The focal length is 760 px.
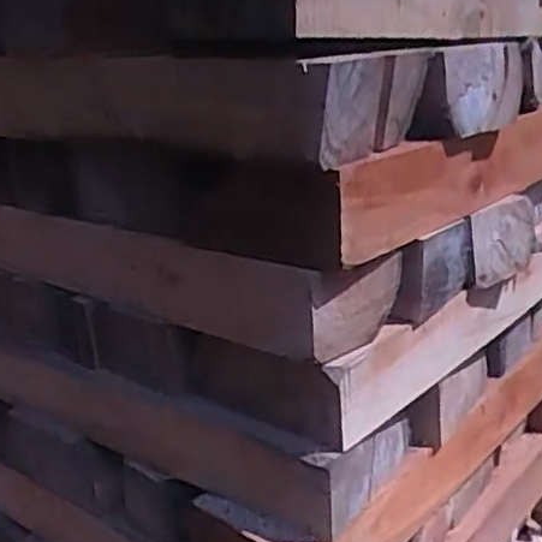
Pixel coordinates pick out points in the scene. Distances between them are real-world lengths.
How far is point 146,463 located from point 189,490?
7.6 cm

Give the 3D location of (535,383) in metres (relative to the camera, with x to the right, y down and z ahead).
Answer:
(0.423, 0.181, 1.195)

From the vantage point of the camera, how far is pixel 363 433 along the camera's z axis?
2.510 feet

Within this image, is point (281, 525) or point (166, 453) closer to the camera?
point (281, 525)

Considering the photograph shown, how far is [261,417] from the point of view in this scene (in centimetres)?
80.3

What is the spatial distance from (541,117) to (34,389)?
785 millimetres

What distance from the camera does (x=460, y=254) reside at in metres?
0.863

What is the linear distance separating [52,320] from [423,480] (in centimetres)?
50.3

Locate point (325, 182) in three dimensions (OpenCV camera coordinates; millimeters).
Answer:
(47, -77, 661)

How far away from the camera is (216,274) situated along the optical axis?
765mm

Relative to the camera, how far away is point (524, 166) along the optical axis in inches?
39.60

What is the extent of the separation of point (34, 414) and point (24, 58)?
0.478 meters

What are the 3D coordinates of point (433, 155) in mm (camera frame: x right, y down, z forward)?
(167, -119, 775)

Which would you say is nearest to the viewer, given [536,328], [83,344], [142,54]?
[142,54]

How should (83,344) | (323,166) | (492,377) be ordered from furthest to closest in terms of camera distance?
(492,377), (83,344), (323,166)

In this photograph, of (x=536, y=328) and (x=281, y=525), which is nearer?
(x=281, y=525)

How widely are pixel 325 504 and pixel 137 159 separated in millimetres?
390

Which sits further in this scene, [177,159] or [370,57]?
[177,159]

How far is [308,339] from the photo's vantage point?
0.712m

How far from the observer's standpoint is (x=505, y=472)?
121.5 cm

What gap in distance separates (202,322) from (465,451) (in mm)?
397

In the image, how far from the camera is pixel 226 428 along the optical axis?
0.820m

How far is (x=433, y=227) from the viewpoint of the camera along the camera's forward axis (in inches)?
31.22
